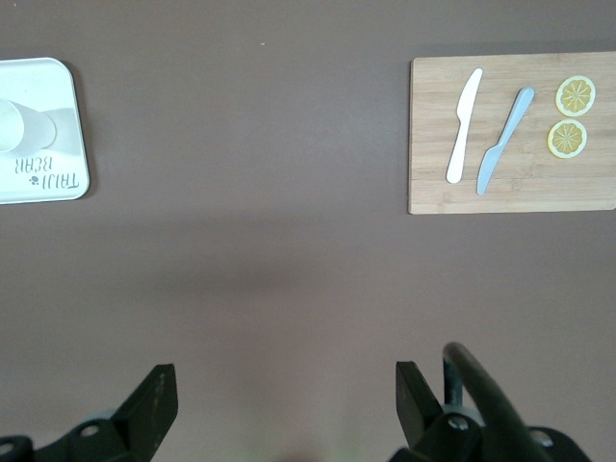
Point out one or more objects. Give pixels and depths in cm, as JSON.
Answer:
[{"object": "tray", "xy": [59, 115], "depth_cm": 59.4}, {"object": "cup", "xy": [14, 124], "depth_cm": 54.0}]

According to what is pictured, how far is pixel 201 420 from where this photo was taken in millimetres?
686

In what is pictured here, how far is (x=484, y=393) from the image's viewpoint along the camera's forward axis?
0.100 meters

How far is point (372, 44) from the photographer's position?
0.569m

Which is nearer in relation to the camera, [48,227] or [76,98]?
[76,98]

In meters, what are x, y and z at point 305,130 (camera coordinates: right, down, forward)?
(-0.008, -0.163, 0.593)

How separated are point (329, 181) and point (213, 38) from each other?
0.933ft

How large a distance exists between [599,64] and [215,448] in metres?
0.916

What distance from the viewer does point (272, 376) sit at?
0.668 meters

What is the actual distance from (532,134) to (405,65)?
0.745ft

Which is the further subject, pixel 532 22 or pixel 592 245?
pixel 592 245

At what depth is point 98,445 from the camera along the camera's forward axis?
0.097 meters

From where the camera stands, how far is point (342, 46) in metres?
0.570

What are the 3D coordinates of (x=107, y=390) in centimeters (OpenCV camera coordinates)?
(-37.4, 29.1, 68.0)

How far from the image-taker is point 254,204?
61.5cm

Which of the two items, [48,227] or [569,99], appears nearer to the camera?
[569,99]

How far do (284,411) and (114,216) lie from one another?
45.8cm

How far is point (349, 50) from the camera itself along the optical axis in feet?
1.873
